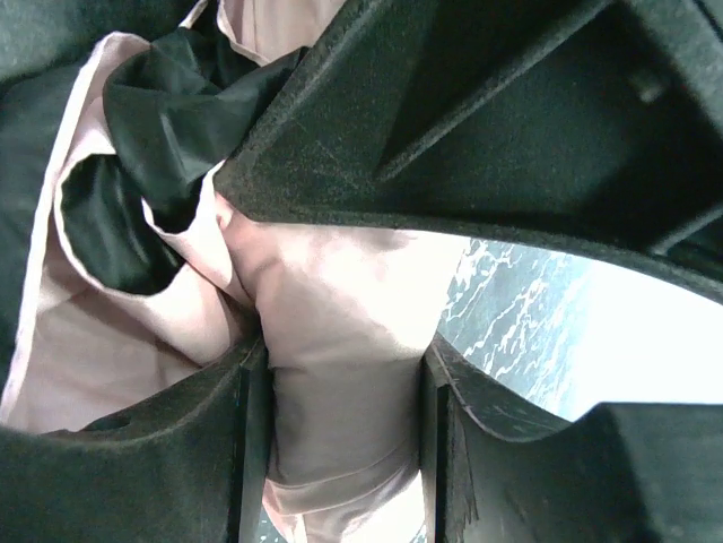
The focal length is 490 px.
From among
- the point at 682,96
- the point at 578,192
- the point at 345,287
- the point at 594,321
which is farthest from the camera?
the point at 594,321

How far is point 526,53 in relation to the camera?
0.241 feet

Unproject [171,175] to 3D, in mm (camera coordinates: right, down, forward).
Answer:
(-36, -18, 93)

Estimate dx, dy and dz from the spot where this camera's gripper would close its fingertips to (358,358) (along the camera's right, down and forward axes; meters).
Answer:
(0.004, 0.001, -0.038)

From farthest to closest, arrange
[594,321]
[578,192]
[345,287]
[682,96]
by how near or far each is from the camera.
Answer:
1. [594,321]
2. [345,287]
3. [578,192]
4. [682,96]

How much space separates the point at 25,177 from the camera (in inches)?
3.25

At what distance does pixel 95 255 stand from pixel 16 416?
3.7cm

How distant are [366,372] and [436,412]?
0.02 meters

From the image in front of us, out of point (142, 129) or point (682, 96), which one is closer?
point (682, 96)

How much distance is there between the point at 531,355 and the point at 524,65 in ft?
1.33

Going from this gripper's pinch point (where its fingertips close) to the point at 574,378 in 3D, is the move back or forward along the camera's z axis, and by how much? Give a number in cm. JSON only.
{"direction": "forward", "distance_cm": 51.9}

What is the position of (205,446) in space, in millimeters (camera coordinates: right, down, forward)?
(-25, 28, 78)

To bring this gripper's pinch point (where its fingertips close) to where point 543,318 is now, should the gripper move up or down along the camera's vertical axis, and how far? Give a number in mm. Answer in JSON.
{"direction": "down", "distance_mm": 25}

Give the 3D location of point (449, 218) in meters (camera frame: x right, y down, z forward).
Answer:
(0.017, -0.010, 0.092)

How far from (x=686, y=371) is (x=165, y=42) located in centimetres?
73.6

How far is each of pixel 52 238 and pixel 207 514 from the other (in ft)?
0.20

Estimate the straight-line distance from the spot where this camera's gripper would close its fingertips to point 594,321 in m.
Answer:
0.64

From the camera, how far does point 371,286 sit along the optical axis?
0.351ft

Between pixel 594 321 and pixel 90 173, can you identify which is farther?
pixel 594 321

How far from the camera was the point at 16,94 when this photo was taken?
0.09 metres

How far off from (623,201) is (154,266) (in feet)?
0.30

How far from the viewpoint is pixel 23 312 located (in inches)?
3.32

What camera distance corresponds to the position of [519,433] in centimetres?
6.2

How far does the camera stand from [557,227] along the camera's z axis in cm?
8.6

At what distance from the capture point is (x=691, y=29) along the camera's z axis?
58 mm

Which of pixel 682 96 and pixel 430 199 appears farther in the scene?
pixel 430 199

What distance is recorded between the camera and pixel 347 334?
0.11m
